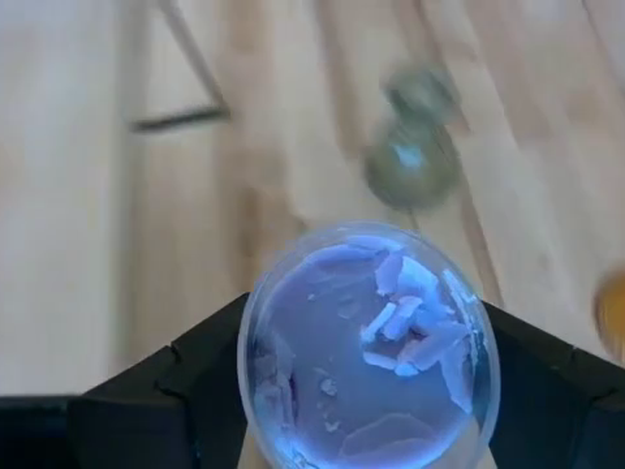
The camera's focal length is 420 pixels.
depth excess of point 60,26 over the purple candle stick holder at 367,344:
36.3 cm
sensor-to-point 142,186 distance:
36.0 cm
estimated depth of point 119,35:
43.6 cm
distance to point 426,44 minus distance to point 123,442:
32.9 cm
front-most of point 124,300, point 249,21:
point 124,300
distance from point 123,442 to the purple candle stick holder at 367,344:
5.6 cm
